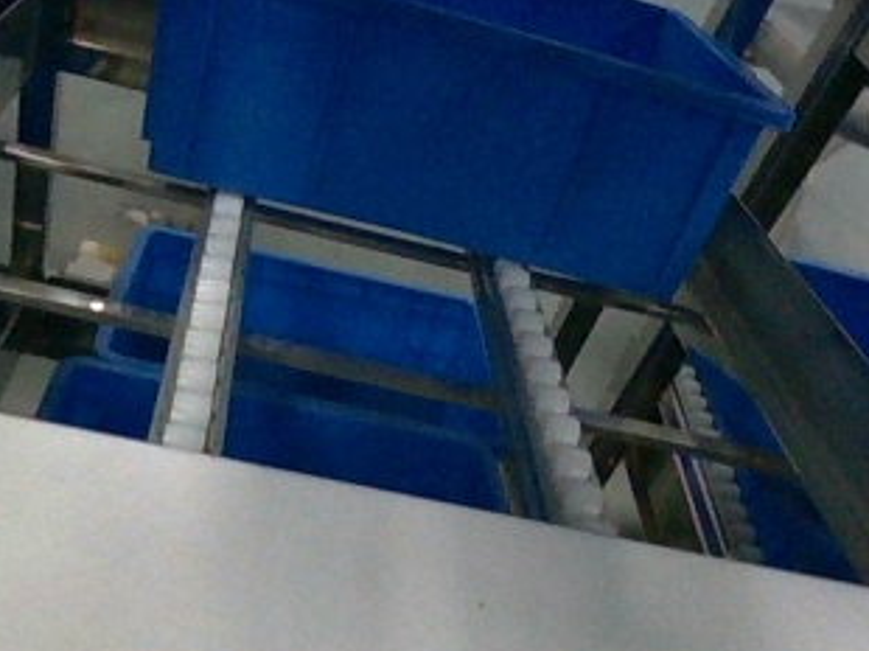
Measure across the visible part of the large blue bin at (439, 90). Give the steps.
Physical span ≈ 43.3 cm
Edges: (160, 19), (739, 168)
Apparent span = √((739 − 160)² + (168 − 19)²) = 598 px
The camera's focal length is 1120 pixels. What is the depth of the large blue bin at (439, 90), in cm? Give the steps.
Depth = focal length × physical span / apparent span = 1120 × 43.3 / 598 = 81.1 cm
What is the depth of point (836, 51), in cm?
96.8
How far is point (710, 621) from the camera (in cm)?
48.5
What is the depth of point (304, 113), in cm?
80.5
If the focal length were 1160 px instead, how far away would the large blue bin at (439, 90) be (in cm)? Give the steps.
Depth = focal length × physical span / apparent span = 1160 × 43.3 / 598 = 84.0 cm
